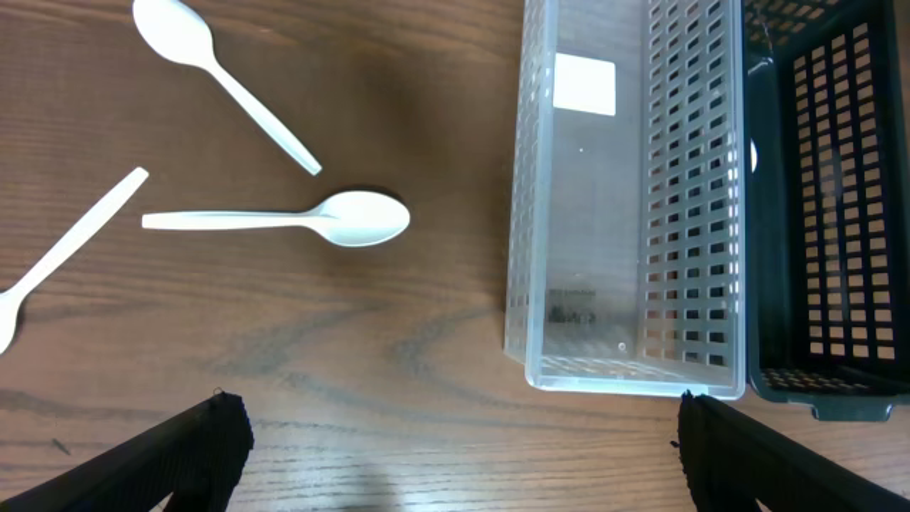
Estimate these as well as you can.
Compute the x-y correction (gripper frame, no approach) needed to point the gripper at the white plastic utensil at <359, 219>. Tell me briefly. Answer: It's 6.6 cm to the left and 4.2 cm down.
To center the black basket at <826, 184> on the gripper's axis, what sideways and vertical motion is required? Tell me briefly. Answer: Move 28.1 cm to the right and 3.2 cm down.
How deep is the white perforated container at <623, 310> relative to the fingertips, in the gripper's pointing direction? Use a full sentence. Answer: The fingertips would come level with the white perforated container after a forward move of 22.1 cm.
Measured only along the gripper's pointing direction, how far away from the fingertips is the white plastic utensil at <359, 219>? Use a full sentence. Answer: Along the tool axis, the white plastic utensil at <359, 219> sits beyond the tool tip by 21.7 cm.
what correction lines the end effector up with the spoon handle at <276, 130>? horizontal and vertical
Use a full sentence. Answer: The sideways and vertical offset from the gripper's axis to the spoon handle at <276, 130> is 12.3 cm to the left and 1.2 cm up.
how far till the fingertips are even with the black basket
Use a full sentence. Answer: The along-axis distance from the fingertips to the black basket works out to 26.8 cm.
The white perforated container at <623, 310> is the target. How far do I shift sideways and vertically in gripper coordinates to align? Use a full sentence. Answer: It's 12.3 cm to the right and 11.5 cm down in the gripper's frame.
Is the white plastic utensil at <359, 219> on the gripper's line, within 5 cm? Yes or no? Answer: no
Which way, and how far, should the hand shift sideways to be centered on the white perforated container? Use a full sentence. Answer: The lateral offset of the white perforated container from the gripper fingertips is 12.3 cm to the right.
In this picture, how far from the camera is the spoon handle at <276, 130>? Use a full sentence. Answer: The estimated depth of the spoon handle at <276, 130> from the camera is 31.0 cm.
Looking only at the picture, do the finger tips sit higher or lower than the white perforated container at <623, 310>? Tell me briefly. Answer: In the picture, the finger tips appear lower than the white perforated container at <623, 310>.
